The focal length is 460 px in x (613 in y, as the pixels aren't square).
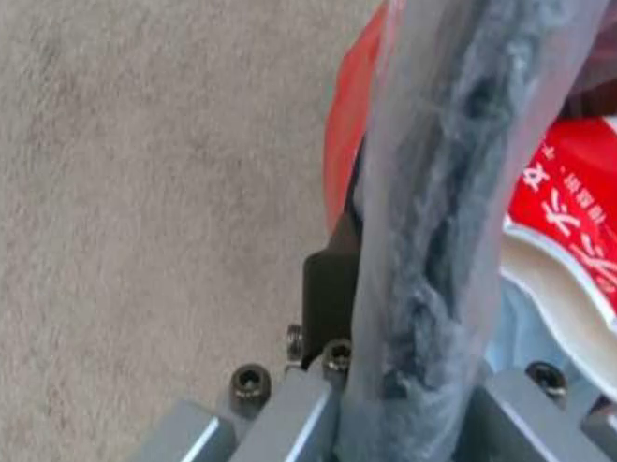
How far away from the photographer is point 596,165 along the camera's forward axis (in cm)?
18.4

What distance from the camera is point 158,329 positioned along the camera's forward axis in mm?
380

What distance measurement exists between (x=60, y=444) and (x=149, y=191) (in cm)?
16.8

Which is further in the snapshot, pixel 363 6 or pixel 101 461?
pixel 363 6

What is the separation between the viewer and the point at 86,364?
373 mm

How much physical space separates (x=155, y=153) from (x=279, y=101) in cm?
11.1

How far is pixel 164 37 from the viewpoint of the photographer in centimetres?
40.1

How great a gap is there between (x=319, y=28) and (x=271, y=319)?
0.650 ft

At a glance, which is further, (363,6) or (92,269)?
(363,6)

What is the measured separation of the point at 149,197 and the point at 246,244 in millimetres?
86

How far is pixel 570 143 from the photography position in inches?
7.46

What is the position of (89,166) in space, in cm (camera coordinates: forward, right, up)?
(38.7, -18.3, 4.1)

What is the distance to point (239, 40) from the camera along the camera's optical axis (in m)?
0.405

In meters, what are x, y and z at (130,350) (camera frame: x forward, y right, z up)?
(0.377, -0.146, -0.074)

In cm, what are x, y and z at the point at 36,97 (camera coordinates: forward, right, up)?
(38.8, -22.8, 8.4)

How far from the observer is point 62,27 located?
39.5cm

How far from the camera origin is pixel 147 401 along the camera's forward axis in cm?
37.6

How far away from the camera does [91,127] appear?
0.389 meters

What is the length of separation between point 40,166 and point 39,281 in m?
0.072

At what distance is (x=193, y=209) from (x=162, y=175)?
0.110 ft

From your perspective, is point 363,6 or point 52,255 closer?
point 52,255
